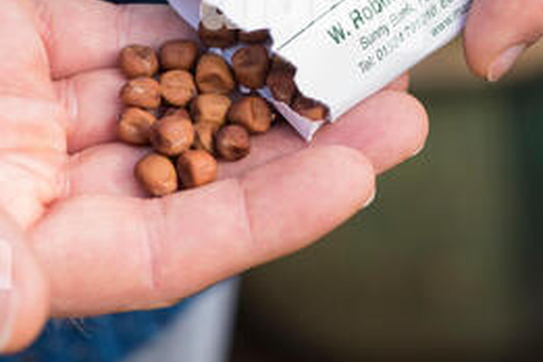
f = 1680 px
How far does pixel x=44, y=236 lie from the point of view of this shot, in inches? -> 12.1 in
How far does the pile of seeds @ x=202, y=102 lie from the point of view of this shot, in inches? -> 14.1 in
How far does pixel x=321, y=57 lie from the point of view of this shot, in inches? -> 13.7 in
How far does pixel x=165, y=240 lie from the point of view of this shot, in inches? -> 12.3 in
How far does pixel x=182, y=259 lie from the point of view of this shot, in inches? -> 12.2 in
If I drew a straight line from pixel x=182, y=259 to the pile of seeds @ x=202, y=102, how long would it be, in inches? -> 2.2 in
